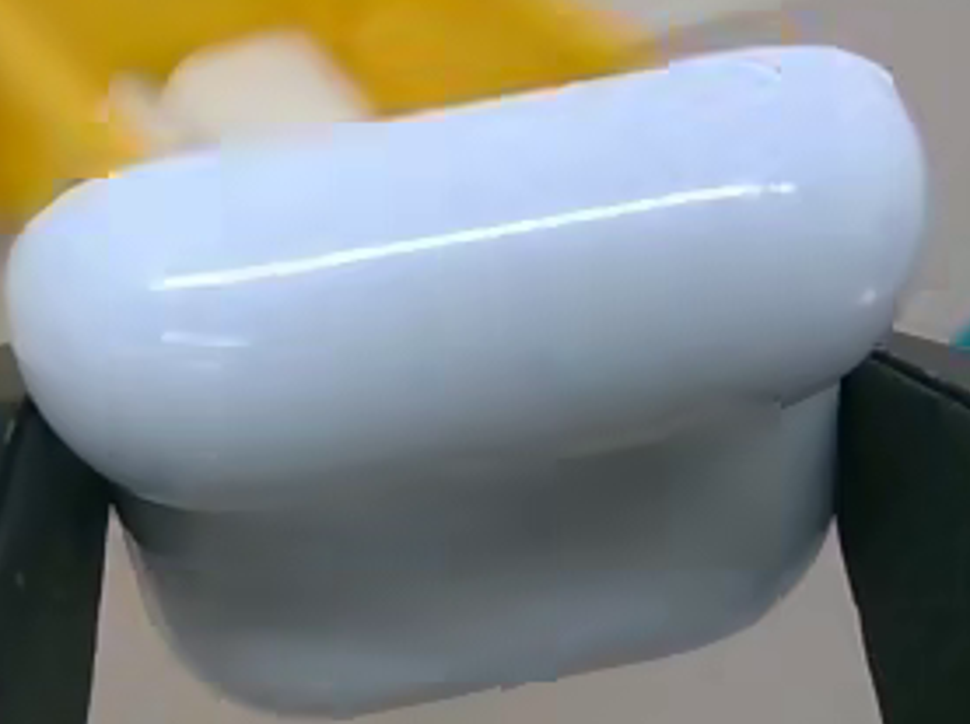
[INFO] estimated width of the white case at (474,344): 46 millimeters.
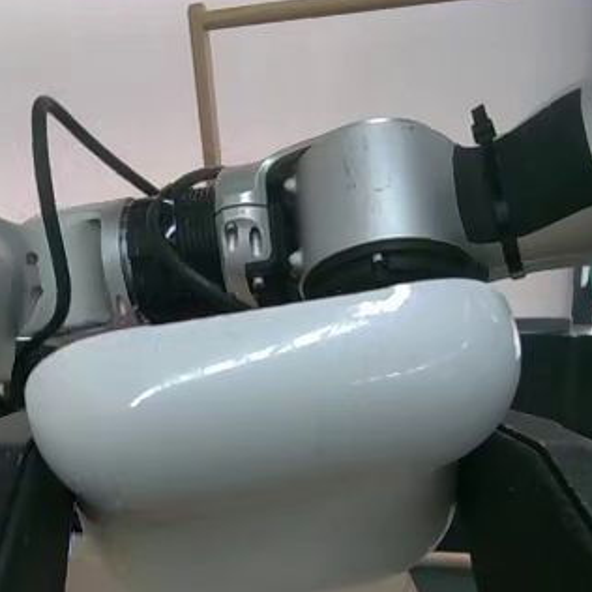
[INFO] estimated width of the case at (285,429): 47 millimeters.
